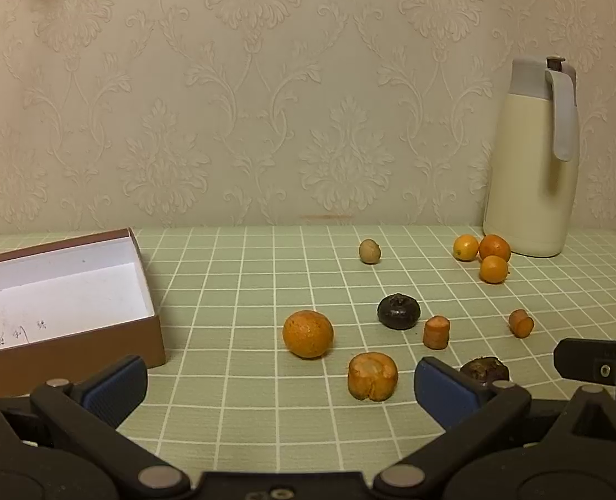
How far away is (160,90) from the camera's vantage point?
51.4cm

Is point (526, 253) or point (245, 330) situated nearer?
point (245, 330)

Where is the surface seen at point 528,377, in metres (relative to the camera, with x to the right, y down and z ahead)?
(0.184, 0.103, 0.294)

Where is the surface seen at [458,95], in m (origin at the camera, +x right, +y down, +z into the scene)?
(0.226, -0.229, 0.553)

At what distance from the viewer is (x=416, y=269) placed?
0.47 m

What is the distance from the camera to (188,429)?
0.24 metres

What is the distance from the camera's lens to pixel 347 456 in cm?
22.9

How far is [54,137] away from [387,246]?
19.93 inches

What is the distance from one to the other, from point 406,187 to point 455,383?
52.3 centimetres

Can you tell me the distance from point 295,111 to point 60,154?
35.6 cm

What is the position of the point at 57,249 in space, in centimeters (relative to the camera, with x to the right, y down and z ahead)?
(-28.8, -0.2, 41.3)

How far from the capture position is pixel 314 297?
40.9 cm

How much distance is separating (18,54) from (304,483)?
67.5 centimetres

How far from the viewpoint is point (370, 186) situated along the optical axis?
0.60 m

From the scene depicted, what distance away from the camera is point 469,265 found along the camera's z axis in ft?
1.59

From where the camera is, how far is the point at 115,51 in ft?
1.58

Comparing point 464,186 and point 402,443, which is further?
point 464,186

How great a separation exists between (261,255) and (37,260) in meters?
0.27

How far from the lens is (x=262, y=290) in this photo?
1.375 ft

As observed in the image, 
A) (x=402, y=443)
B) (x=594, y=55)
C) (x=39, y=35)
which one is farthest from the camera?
(x=594, y=55)

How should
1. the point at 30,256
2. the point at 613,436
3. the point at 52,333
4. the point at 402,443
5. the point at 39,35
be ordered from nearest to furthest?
the point at 613,436, the point at 402,443, the point at 52,333, the point at 30,256, the point at 39,35

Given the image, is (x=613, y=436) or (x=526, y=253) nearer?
(x=613, y=436)

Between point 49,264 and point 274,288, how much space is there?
26.6 centimetres
